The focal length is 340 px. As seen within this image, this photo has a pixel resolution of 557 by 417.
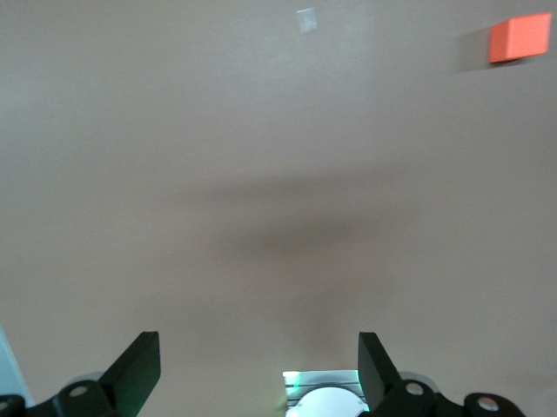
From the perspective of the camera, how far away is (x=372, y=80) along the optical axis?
20.14 inches

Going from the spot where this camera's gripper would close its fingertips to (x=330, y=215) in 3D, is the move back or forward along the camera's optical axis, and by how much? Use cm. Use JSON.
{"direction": "forward", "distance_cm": 41.8}

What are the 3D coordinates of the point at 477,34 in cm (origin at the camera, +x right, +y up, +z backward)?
(28.4, 25.9, -48.5)

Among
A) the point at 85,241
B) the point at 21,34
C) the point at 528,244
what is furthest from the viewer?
the point at 85,241

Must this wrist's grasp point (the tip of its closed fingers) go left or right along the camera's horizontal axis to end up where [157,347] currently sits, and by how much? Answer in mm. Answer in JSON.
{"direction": "left", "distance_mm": 47}

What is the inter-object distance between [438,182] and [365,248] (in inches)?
6.44

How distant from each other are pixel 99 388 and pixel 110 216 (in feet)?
1.84

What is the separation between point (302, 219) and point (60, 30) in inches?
18.92

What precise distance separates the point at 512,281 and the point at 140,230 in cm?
67.9

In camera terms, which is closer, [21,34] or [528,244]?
[21,34]

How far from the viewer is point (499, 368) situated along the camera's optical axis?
0.66m

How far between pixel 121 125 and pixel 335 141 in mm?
352

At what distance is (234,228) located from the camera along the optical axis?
1.965 ft

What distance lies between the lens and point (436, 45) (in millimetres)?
492

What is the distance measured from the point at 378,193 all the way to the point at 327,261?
0.15m

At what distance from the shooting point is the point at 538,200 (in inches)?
21.84

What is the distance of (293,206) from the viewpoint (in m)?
0.58

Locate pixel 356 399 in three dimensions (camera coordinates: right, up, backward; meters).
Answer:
(0.153, -0.382, -0.683)

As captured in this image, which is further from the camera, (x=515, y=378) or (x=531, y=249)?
(x=515, y=378)

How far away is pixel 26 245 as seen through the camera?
0.63m

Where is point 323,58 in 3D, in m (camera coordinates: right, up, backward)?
(0.063, 0.232, -0.506)

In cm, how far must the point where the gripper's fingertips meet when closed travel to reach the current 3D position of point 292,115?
42.9

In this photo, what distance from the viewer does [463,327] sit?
25.10 inches

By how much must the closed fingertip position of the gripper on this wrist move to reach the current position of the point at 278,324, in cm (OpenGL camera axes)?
(0.6, -15.7, -49.3)

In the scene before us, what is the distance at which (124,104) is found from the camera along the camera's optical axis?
21.35 inches

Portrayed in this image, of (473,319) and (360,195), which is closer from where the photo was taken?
(360,195)

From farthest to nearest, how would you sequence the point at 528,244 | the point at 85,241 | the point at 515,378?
the point at 515,378 > the point at 85,241 > the point at 528,244
